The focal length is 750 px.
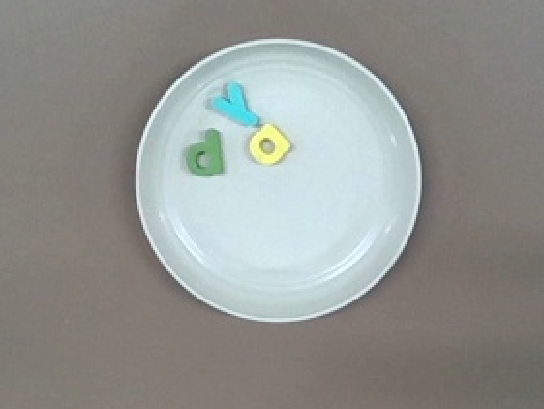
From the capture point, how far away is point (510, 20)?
1.718 ft

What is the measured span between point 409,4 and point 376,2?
22 mm

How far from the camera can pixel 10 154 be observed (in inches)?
21.48

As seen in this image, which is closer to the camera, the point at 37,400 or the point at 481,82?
the point at 481,82

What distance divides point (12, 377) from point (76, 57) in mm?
253

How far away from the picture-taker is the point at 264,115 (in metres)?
0.534

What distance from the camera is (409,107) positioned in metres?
0.536

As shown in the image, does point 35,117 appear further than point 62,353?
No

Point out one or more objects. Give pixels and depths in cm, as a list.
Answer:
- beige plate [299,235]: 55.2 cm

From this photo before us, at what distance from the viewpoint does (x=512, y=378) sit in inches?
22.59

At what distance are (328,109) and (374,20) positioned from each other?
2.65 inches

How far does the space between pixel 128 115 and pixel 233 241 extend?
0.117 meters

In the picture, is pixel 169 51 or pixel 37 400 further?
pixel 37 400

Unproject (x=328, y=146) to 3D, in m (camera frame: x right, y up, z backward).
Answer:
(0.040, 0.040, -0.538)

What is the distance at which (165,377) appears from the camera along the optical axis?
22.76 inches

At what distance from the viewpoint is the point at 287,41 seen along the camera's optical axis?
1.656 ft

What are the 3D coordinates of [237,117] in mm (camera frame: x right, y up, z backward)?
(-24, 60, -530)

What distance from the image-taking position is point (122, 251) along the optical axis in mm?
559
